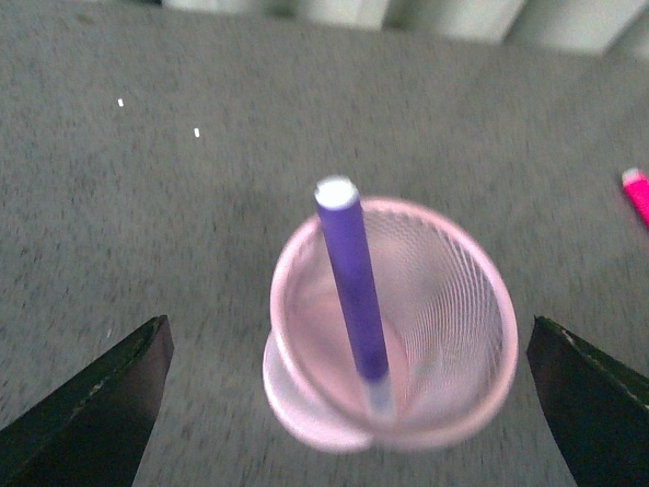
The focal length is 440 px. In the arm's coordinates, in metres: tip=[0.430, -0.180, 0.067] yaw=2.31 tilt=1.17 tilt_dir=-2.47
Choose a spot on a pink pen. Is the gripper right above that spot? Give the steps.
Pink pen: pixel (639, 189)
Going straight down, the gripper lands at: (315, 387)
Gap right in the picture: about 0.273 m
Gap up in the picture: about 0.195 m
Picture right, in the arm's axes = (cos(yaw), sin(yaw)) = (cos(2.31), sin(2.31)) = (-0.674, 0.739)
Picture up, in the arm's axes = (-sin(yaw), cos(yaw)) = (-0.739, -0.674)
Move = gap right * picture right + gap up * picture up = 0.273 * (-0.674, 0.739) + 0.195 * (-0.739, -0.674) = (-0.328, 0.070) m
New position = tip + move = (0.430, -0.180) + (-0.328, 0.070) = (0.102, -0.110) m
Distance to move = sqrt((-0.328)^2 + 0.070^2) = 0.335 m
Lined up (within 0.02 m)? 0.335 >= 0.02, so no
